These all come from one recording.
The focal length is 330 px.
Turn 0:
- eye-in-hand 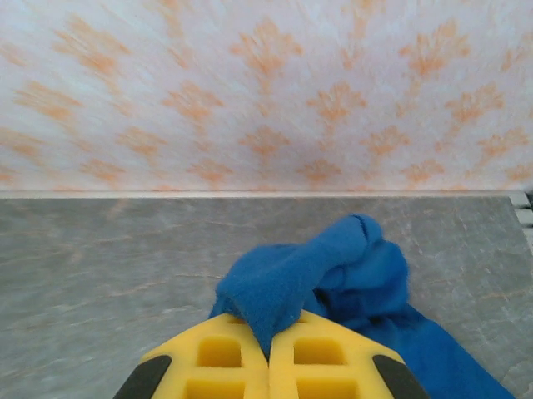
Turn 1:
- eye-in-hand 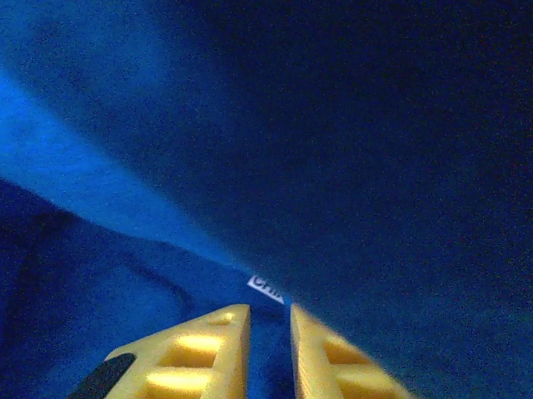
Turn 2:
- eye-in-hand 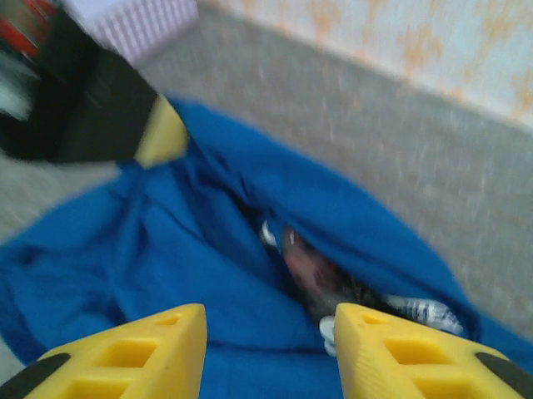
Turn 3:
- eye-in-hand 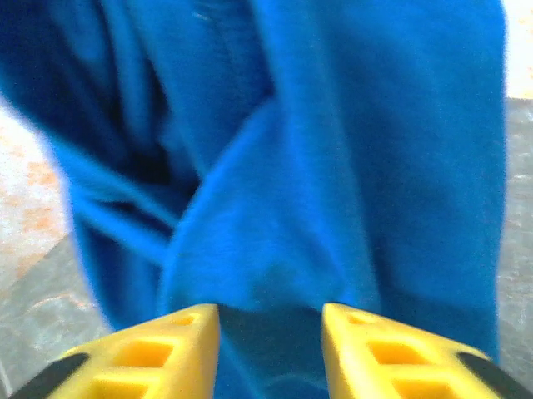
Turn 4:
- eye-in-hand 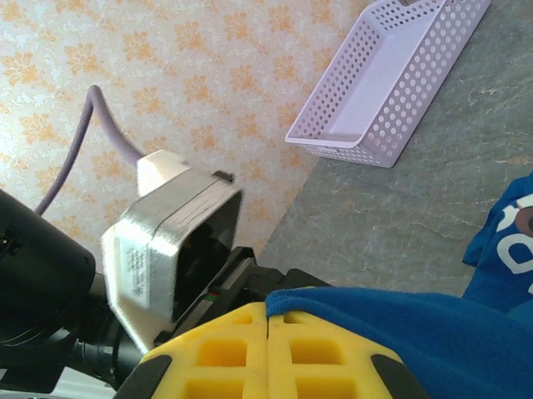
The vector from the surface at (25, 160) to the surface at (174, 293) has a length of 57.7 centimetres.
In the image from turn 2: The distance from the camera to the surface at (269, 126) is 39.5 centimetres.
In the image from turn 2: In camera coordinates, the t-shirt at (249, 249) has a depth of 21.6 centimetres.
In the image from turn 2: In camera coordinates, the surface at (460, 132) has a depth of 38.2 centimetres.
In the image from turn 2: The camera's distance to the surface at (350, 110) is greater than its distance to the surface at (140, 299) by 18.4 centimetres.
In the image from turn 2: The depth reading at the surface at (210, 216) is 21.4 centimetres.
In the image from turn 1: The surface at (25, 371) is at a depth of 16.7 centimetres.
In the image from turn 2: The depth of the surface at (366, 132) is 38.6 centimetres.
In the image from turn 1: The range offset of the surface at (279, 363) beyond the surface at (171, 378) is 8.9 centimetres.
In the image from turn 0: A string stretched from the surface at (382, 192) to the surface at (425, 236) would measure 8.2 centimetres.
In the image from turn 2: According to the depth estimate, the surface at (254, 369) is 20.1 centimetres from the camera.
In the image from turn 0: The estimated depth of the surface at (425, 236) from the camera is 43.3 centimetres.
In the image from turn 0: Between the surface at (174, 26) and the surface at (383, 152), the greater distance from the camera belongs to the surface at (383, 152).
